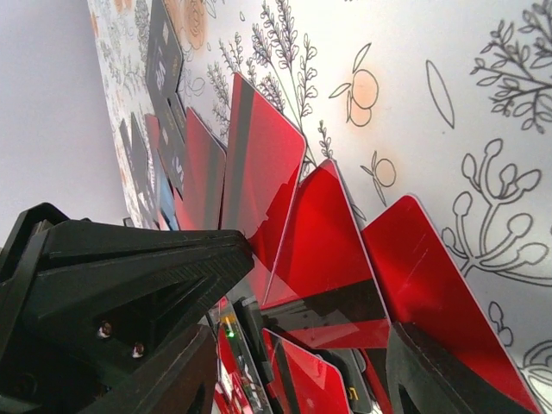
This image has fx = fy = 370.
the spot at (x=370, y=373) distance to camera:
10.8cm
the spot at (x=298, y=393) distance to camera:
15.6cm
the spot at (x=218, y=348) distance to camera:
26.8cm
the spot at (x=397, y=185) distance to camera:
8.4cm
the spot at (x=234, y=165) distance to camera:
16.7cm
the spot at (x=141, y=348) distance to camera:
16.5cm
